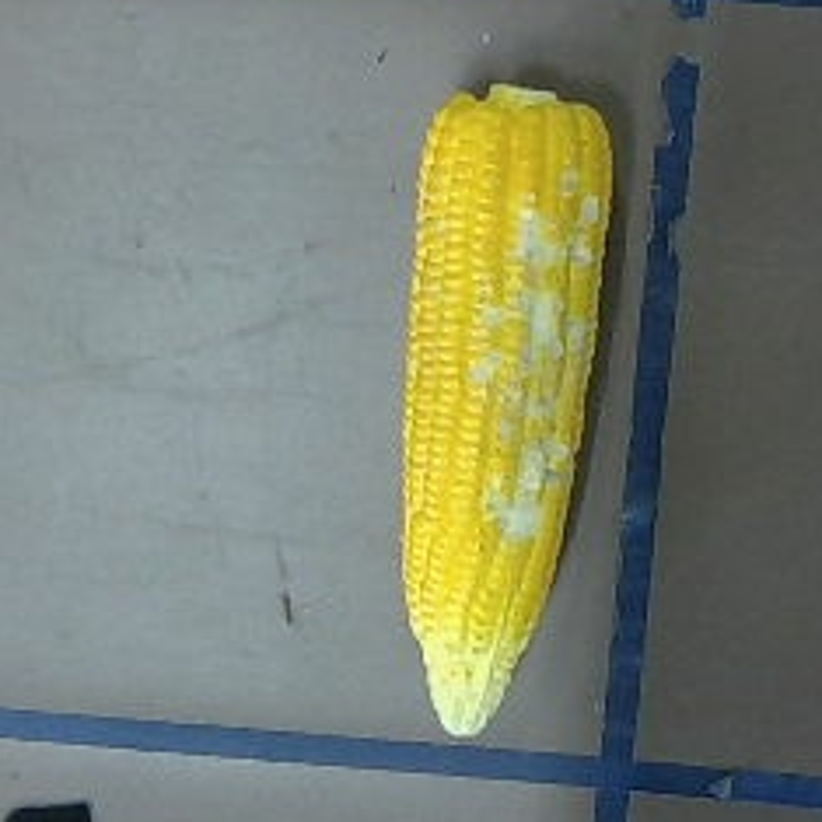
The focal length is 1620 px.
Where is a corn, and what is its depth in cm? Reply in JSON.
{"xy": [508, 222], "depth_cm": 42.1}
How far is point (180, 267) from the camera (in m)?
0.476
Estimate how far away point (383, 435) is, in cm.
48.3
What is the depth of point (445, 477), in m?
0.437
